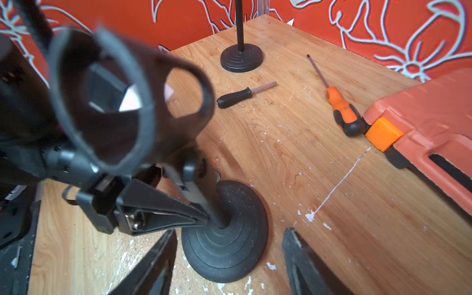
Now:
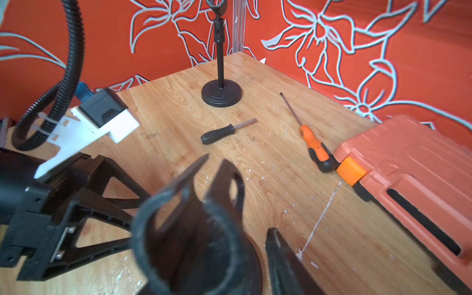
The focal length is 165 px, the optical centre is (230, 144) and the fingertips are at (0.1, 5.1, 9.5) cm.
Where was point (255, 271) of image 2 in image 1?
[261, 224]
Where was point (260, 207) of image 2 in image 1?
[273, 168]
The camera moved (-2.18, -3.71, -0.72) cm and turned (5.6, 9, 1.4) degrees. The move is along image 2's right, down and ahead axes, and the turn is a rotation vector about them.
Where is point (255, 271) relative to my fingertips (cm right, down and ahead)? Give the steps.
Match in image 1: (261, 224)
Lens distortion: small, but non-square pixels can throw off triangulation
Depth by eye ~ 21.1 cm
Right of the camera ~ 3.1 cm
Down from the camera ~ 15.2 cm
From the fingertips = (right, down, depth) - fingertips = (3.1, 15.2, 21.1) - (0.1, 5.1, 9.5) = (3.0, 10.1, 11.6) cm
Between the fingers? no
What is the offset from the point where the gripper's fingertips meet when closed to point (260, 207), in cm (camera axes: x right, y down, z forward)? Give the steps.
Match in image 1: (273, 168)
Lens distortion: small, but non-square pixels can throw off triangulation
Depth by eye ~ 27.4 cm
Right of the camera ~ 5.0 cm
Down from the camera ~ 9.8 cm
From the fingertips = (right, down, depth) - fingertips = (5.0, 9.8, 27.4) - (0.1, 5.1, 9.5) = (4.9, 4.7, 17.9) cm
Between the fingers? no
